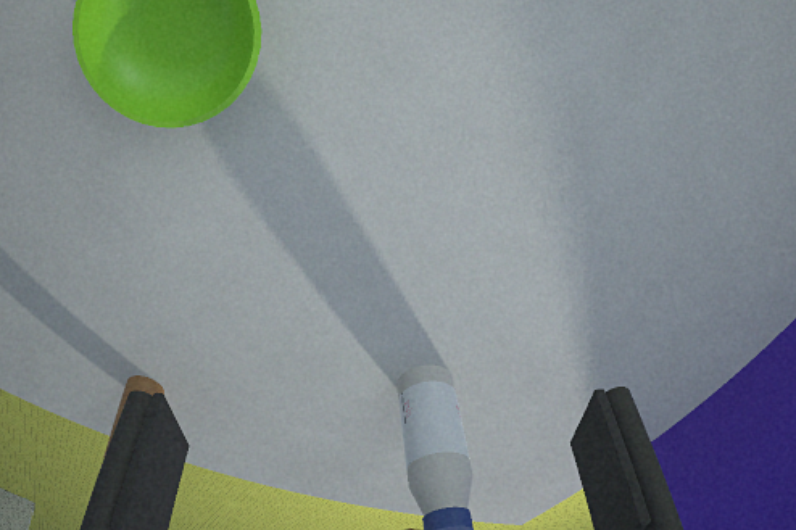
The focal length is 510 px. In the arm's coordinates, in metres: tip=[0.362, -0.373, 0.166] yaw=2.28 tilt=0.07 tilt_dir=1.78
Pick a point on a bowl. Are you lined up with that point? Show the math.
Bowl: pixel (166, 29)
Going straight down, the gripper lands at: (354, 101)
Error right in the image ~ -0.086 m
Error up in the image ~ 0.043 m
Image right, in the arm's axes = (cos(yaw), sin(yaw)) = (cos(2.28), sin(2.28)) = (-0.651, 0.759)
Image up, in the arm's axes = (-sin(yaw), cos(yaw)) = (-0.759, -0.651)
Move = error right * image right + error up * image up = -0.086 * (-0.651, 0.759) + 0.043 * (-0.759, -0.651) = (0.023, -0.093) m
New position = tip + move = (0.362, -0.373) + (0.023, -0.093) = (0.385, -0.466) m
Distance to move = sqrt(0.023**2 + (-0.093)**2) = 0.096 m
Lined up (within 0.02 m)? 0.096 >= 0.02, so no
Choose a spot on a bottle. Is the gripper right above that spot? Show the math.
Bottle: pixel (435, 451)
Going straight down, the gripper lands at: (354, 101)
Error right in the image ~ 0.041 m
Error up in the image ~ -0.198 m
Image right, in the arm's axes = (cos(yaw), sin(yaw)) = (cos(2.28), sin(2.28)) = (-0.651, 0.759)
Image up, in the arm's axes = (-sin(yaw), cos(yaw)) = (-0.759, -0.651)
Move = error right * image right + error up * image up = 0.041 * (-0.651, 0.759) + (-0.198) * (-0.759, -0.651) = (0.124, 0.160) m
New position = tip + move = (0.362, -0.373) + (0.124, 0.160) = (0.486, -0.213) m
Distance to move = sqrt(0.124**2 + 0.160**2) = 0.202 m
Lined up (within 0.02 m)? 0.202 >= 0.02, so no
